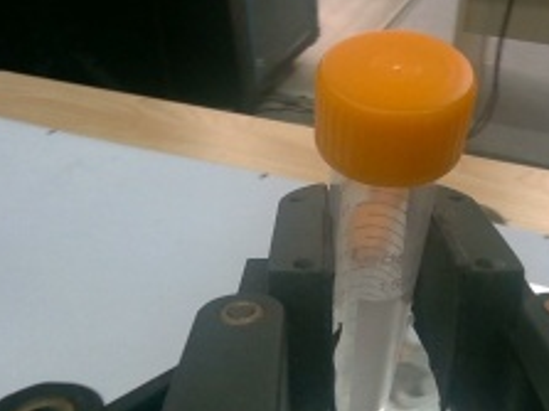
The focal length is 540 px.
In three-dimensional space, how far apart are the tube seen at 380,212 and the spot at 173,33?
Options: 97.0 cm | 153.4 cm | 383.1 cm | 242.4 cm

153.4 cm

Please tell me the depth of the tube seen at 380,212 as seen from the camera.
Options: 9.6 cm | 4.7 cm | 6.7 cm | 3.3 cm

6.7 cm

From where the camera stands, is the spot at 109,296 or the spot at 419,190 closer?
Options: the spot at 419,190 | the spot at 109,296

the spot at 419,190

How far away from the viewer does the spot at 464,345 sit?
Options: 7.4 cm | 3.4 cm

7.4 cm

